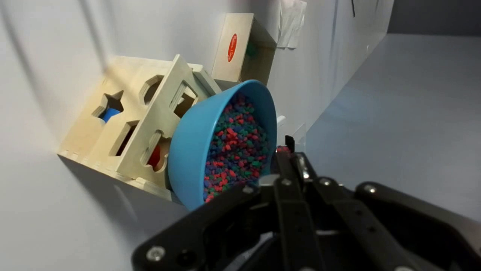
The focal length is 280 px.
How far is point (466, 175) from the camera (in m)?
0.970
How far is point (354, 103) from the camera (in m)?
1.537
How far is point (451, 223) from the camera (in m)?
0.097
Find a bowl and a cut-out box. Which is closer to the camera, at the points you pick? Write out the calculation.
Bowl: at (194, 131), depth ≈ 24.3 cm
Cut-out box: at (119, 138), depth ≈ 28.8 cm
Comparison: 24.3 < 28.8
Closer to the camera: bowl
